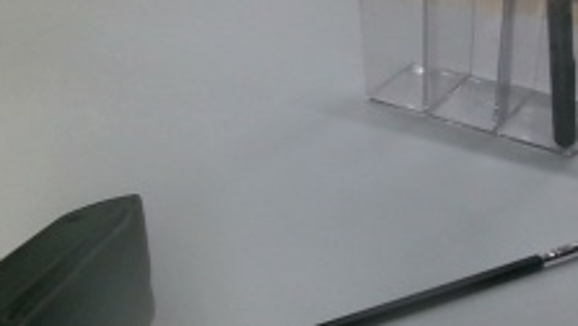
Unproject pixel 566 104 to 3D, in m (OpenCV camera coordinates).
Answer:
(0.129, -0.027, 0.248)

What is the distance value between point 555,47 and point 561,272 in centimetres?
10.1

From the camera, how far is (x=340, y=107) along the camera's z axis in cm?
33.1

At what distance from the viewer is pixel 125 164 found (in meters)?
0.311

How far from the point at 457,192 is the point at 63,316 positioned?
0.684 ft

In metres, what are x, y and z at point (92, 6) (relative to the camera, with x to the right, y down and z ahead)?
(-0.174, -0.141, 0.540)

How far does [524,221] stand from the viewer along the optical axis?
0.229m

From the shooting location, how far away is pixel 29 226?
278mm

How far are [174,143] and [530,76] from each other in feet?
0.621

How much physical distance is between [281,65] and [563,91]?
19.5 cm

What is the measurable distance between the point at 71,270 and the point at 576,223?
211mm

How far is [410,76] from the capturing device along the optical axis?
30.0cm

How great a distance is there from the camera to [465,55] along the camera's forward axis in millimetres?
271

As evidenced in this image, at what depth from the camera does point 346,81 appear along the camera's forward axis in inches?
14.05

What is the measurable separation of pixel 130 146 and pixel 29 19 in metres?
0.269

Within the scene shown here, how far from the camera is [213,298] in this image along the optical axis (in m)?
0.221

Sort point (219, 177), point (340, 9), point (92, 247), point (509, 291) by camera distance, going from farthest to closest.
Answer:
point (340, 9)
point (219, 177)
point (509, 291)
point (92, 247)

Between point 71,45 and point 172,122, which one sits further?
point 71,45

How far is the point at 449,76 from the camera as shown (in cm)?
28.3

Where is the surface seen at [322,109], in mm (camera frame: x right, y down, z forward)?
(21, -31, 330)

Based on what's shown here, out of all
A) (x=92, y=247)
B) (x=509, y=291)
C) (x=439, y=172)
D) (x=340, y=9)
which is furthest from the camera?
(x=340, y=9)

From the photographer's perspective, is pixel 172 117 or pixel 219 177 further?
pixel 172 117

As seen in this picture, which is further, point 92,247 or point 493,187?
point 493,187
